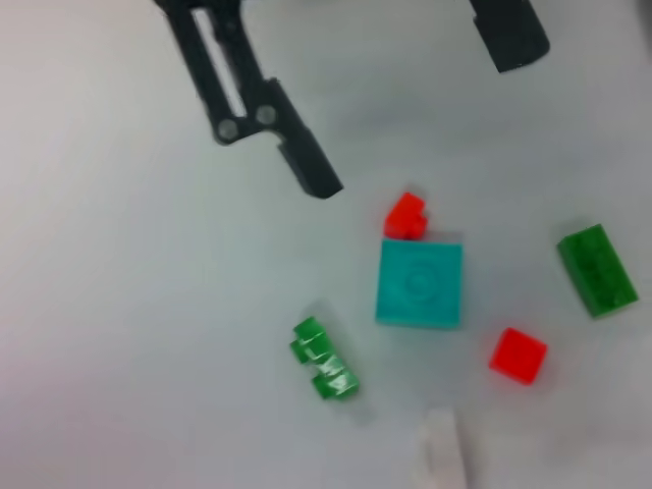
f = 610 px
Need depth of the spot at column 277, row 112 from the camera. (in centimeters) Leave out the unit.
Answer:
15.6
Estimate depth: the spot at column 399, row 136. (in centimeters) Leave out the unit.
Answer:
26.3
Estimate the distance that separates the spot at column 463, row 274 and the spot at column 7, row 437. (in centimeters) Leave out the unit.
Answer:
18.6
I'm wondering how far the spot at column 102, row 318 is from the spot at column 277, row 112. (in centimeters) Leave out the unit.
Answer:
13.5
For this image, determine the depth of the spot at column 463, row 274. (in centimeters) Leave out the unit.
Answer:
24.5
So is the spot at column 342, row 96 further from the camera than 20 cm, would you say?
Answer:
yes
